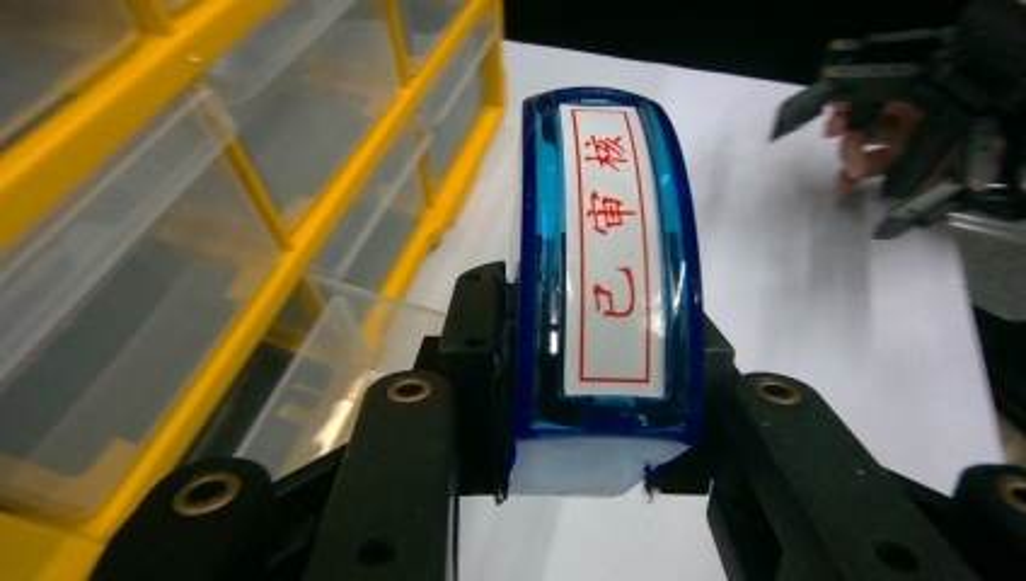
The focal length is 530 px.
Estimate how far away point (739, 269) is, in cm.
36.4
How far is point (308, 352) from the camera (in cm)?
21.8
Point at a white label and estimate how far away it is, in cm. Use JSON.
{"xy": [613, 243], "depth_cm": 7.4}
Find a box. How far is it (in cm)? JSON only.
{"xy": [134, 274], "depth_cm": 15.4}
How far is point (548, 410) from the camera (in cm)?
6.9
